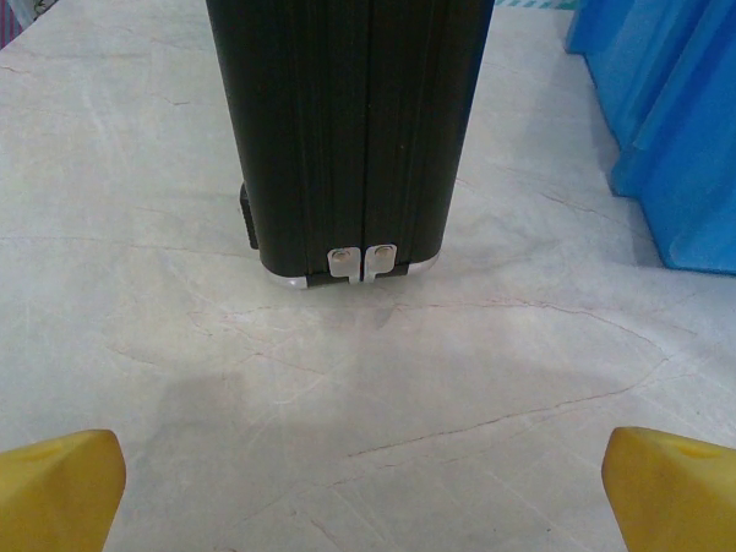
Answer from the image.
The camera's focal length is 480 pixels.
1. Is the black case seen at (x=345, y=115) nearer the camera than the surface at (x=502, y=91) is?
Yes
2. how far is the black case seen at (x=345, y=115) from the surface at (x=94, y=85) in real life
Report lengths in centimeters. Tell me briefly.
About 23.1cm.
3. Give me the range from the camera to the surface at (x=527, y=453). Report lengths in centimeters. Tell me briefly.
Around 15.0cm.
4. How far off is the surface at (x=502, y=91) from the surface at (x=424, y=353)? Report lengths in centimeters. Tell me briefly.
About 18.7cm.
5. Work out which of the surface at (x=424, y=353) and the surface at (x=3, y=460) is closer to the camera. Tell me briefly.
Going with the surface at (x=3, y=460).
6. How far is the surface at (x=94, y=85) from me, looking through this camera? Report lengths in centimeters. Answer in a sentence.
I'd estimate 27.5cm.
